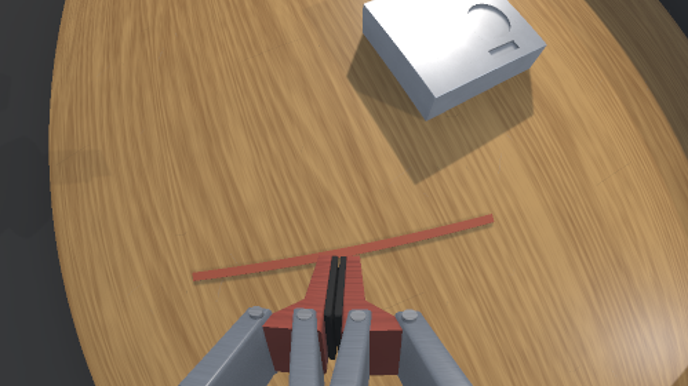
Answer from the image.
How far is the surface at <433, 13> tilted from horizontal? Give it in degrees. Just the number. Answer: 0
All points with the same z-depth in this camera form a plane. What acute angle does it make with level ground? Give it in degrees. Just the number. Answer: 13
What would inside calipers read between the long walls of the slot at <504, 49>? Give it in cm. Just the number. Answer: 1
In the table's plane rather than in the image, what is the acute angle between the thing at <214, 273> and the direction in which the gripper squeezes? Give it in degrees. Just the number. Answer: 12
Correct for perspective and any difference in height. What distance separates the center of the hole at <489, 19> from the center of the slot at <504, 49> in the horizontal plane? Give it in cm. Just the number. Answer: 4
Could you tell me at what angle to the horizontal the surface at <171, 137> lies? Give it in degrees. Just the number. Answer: 0
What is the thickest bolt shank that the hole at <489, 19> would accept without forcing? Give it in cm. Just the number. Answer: 5
